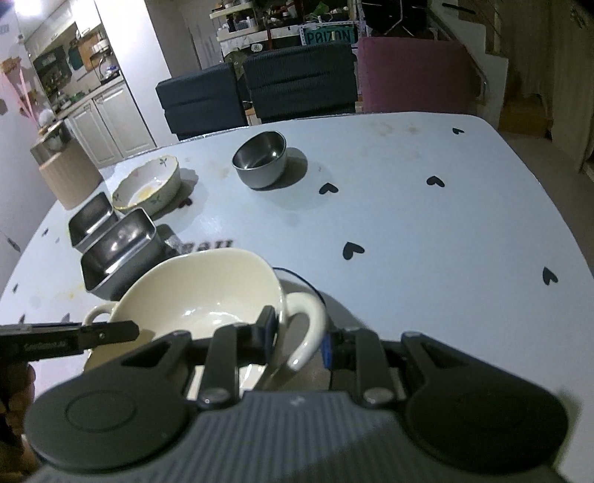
how far away is the light blue table @ (408, 222) from the camera in this shot
=> 314 millimeters.
Give me the range from the camera to the bowl @ (200, 293).
=> 201 millimeters.
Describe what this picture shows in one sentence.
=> A black gripper is at a large cream bowl with handles on a pale table, with metal containers and a patterned dish nearby and chairs along the far side.
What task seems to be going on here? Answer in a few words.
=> Handling a large cream bowl
How much distance lies between the bowl @ (200, 293) and the light blue table @ (408, 222), point to point?
=> 245 millimeters.
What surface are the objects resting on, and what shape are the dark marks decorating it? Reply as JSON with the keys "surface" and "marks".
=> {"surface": "table", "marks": "hearts"}
